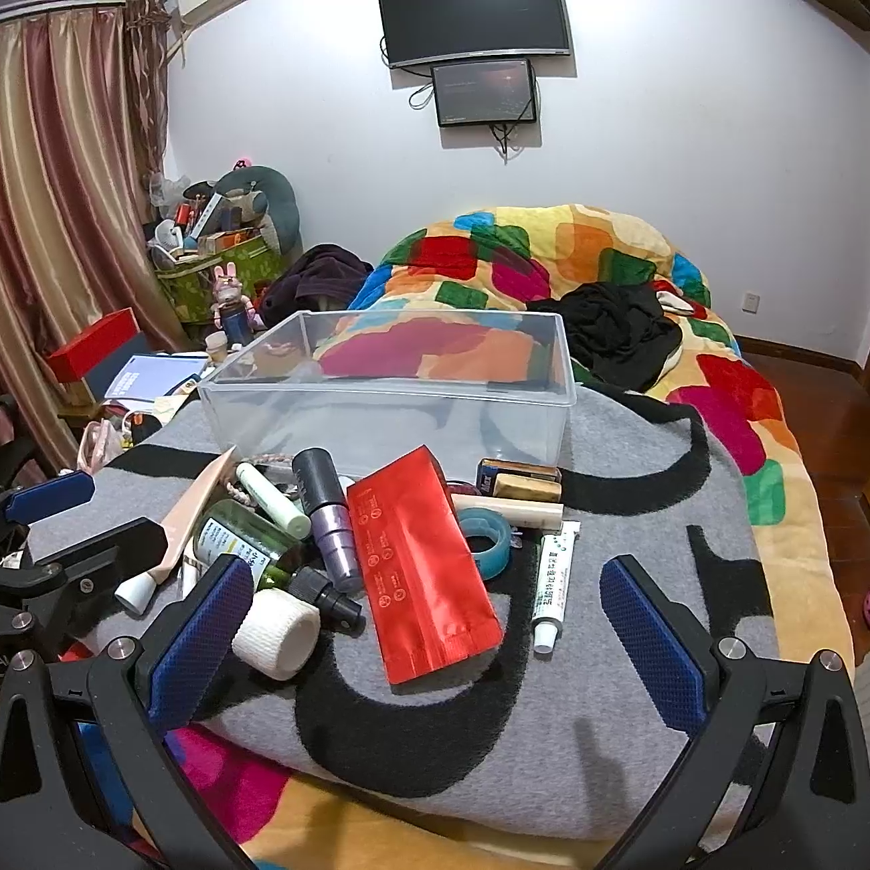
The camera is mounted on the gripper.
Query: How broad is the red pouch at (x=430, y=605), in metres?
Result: 0.05 metres
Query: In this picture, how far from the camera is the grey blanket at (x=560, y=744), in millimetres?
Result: 132 millimetres
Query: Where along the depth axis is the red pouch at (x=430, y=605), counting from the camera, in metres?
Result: 0.17 metres
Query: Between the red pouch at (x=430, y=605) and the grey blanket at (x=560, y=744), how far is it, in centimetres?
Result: 9 centimetres
